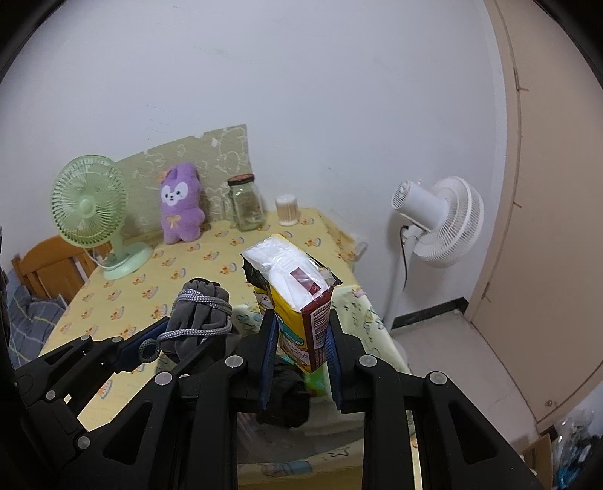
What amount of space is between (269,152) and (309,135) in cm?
12.4

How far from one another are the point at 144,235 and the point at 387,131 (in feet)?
2.800

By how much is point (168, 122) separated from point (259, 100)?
272 millimetres

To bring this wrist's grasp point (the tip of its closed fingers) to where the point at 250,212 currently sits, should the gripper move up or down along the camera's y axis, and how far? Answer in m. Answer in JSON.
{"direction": "up", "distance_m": 0.155}

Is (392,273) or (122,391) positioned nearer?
(122,391)

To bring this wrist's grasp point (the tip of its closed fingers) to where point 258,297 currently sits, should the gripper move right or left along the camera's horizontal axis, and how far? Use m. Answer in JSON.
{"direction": "left", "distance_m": 0.024}

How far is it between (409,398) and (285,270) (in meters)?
0.071

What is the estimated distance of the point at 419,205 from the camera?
0.552 meters

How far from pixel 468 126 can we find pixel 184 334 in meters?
1.014

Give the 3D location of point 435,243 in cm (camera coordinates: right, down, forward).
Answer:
(38.0, -4.3, 57.1)

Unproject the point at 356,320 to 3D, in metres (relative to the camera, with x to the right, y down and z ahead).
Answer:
(0.056, 0.060, 0.217)

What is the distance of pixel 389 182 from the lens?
70.0 cm

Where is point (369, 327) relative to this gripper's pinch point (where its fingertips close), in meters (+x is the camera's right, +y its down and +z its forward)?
(0.059, 0.023, 0.059)

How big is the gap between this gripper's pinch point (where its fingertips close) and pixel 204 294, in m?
0.068

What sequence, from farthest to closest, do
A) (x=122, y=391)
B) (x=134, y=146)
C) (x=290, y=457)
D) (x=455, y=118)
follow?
(x=455, y=118), (x=134, y=146), (x=122, y=391), (x=290, y=457)

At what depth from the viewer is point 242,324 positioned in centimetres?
21.6

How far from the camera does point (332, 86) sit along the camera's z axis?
1.718ft

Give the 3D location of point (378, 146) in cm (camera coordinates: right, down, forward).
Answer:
(24.6, -34.9, 63.2)

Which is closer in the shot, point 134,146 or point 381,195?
point 134,146

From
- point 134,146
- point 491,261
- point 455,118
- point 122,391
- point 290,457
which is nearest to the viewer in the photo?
point 290,457

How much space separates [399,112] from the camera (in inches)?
22.68

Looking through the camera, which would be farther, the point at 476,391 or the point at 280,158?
the point at 476,391

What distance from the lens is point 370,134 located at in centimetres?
61.0

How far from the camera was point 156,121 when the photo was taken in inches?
19.52

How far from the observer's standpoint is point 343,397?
66 mm

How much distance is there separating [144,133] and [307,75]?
50.4cm

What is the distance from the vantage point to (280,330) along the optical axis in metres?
0.120
